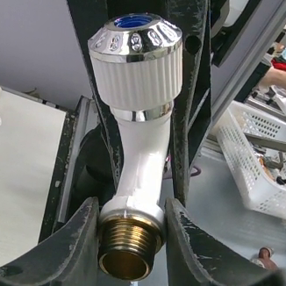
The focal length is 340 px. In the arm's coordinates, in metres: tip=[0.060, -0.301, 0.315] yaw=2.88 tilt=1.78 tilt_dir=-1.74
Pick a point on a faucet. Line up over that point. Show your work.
Faucet: at (139, 153)
Going straight down, the gripper lands at: (134, 204)
Gap right in the picture ≈ -0.003 m
Gap up in the picture ≈ 0.022 m
Picture right, in the arm's axes = (cos(yaw), sin(yaw)) = (cos(2.88), sin(2.88)) = (-0.966, 0.259)
Picture up, in the arm's axes = (-sin(yaw), cos(yaw)) = (-0.259, -0.966)
Move = gap right × picture right + gap up × picture up = -0.003 × (-0.966, 0.259) + 0.022 × (-0.259, -0.966) = (-0.003, -0.022) m
New position = tip + move = (0.060, -0.301) + (-0.003, -0.022) = (0.057, -0.323) m
Length of the move = √((-0.003)² + (-0.022)²) = 0.022 m
Lined up already (within 0.02 m)? 0.022 ≥ 0.02, so no
